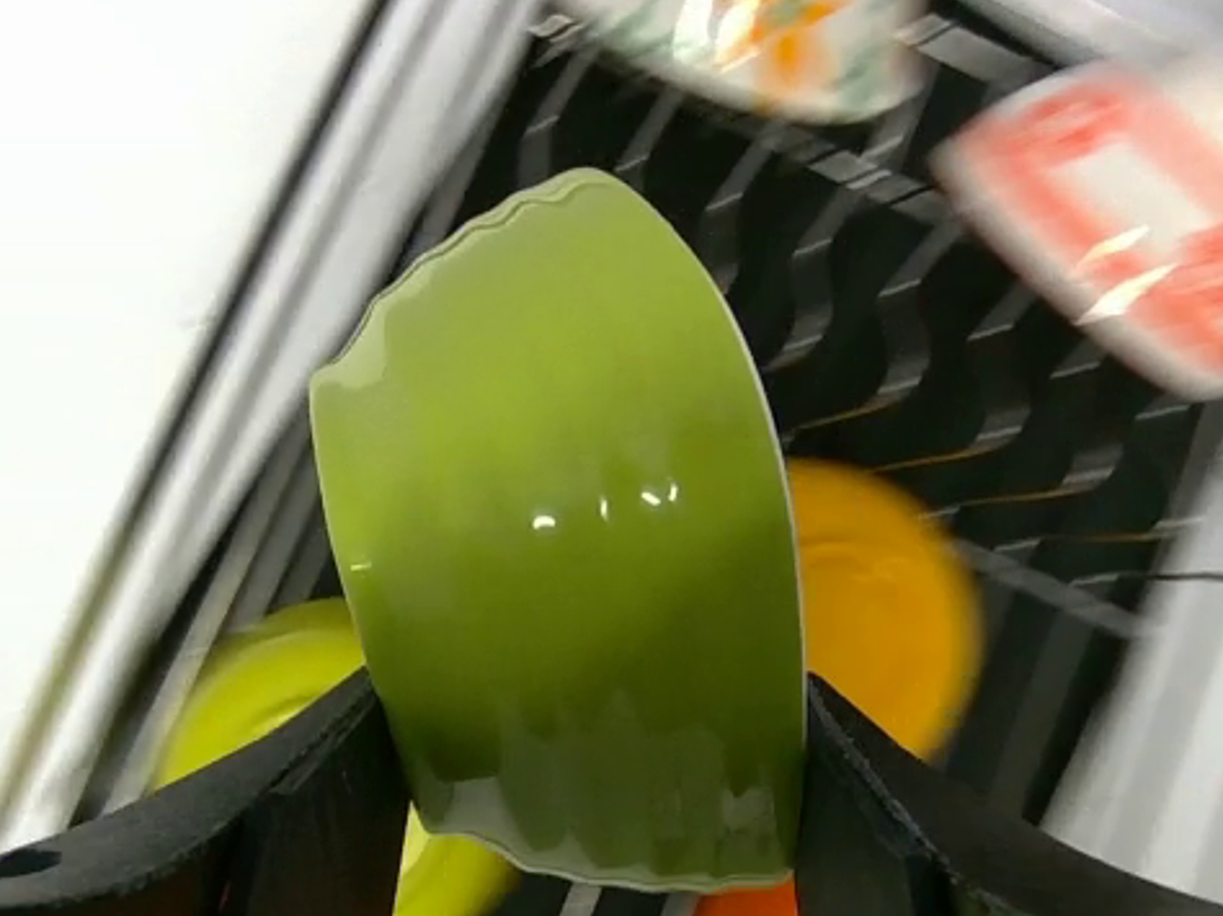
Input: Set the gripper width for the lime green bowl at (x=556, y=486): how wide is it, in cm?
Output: around 5.0 cm
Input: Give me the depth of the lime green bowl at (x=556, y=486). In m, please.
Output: around 0.107 m
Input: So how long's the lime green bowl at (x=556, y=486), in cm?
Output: around 8.7 cm
